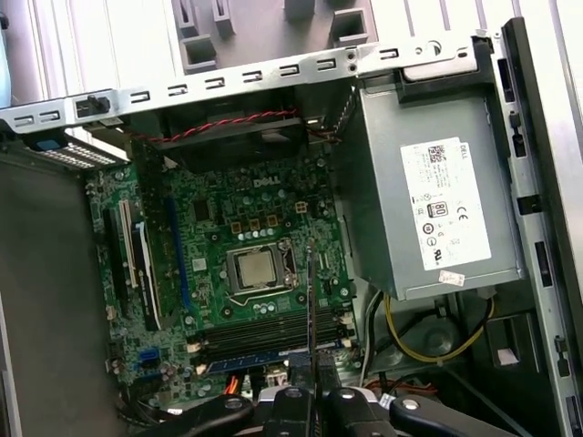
pixel of the blue strip: column 246, row 362
the surface at column 26, row 198 camera distance: 0.283 metres.
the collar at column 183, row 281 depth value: No collar in this image.
the surface at column 360, row 225 vs the surface at column 225, row 331 closest: The surface at column 360, row 225.
